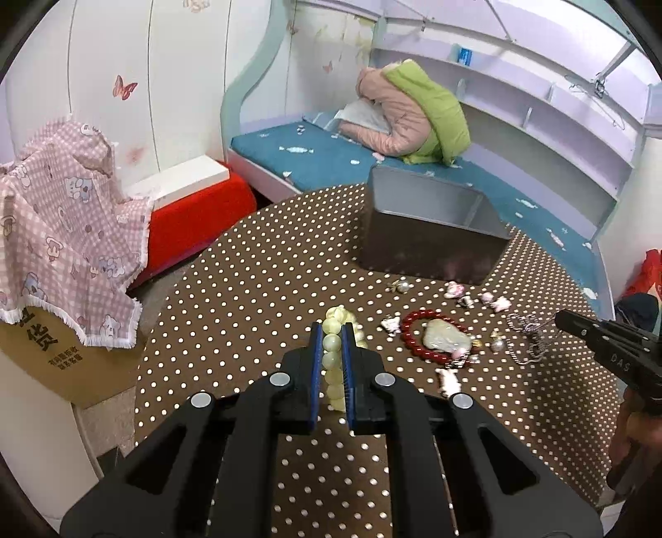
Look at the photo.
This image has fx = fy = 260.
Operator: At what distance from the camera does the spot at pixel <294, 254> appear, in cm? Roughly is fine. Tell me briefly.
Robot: About 25 centimeters.
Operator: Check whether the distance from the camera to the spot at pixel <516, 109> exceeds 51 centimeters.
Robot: yes
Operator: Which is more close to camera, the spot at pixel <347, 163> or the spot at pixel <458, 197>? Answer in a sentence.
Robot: The spot at pixel <458, 197> is in front.
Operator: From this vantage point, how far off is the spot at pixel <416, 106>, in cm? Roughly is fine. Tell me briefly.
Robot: 101 centimeters.
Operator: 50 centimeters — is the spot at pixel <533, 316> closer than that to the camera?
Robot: yes
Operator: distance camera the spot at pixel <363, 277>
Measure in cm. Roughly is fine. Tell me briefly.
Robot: Around 24 centimeters.
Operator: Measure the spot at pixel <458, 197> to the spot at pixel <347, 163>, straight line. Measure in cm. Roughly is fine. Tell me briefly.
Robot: About 89 centimeters apart.
